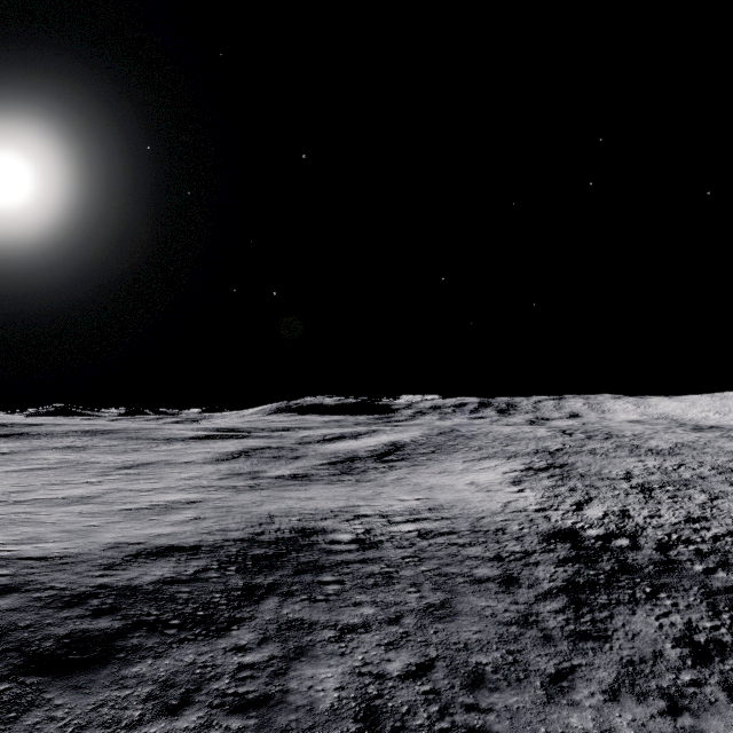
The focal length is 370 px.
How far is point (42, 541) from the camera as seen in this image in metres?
13.9

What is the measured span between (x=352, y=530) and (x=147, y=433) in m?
62.3

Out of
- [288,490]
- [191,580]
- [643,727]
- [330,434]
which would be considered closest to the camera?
[643,727]

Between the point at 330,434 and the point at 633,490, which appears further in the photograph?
the point at 330,434

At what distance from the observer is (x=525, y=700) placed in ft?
26.0

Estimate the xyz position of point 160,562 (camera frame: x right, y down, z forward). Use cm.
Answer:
(-725, 693, 1292)

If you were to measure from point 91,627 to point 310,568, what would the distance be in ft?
21.7

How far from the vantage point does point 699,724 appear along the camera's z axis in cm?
755

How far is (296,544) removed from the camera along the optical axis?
1572 cm

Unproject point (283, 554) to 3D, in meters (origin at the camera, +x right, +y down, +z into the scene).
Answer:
(-3.29, 7.47, 14.54)

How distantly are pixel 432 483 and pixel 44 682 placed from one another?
85.8 feet

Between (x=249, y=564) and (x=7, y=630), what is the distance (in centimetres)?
655

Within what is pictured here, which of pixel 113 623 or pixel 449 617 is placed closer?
pixel 113 623

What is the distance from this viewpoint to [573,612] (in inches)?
455

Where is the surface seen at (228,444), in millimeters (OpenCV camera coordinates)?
(-20028, 11385, 53188)

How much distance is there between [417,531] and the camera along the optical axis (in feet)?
59.5

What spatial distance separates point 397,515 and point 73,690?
1579 cm

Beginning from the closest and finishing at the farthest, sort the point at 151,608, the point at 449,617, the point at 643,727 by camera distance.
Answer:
1. the point at 643,727
2. the point at 151,608
3. the point at 449,617

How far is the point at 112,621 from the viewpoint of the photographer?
9227 millimetres

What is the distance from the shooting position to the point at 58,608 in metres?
9.41

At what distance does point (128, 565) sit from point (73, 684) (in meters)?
5.79

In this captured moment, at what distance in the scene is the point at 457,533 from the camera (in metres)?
18.2

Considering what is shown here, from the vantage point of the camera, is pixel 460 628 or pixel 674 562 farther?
pixel 674 562
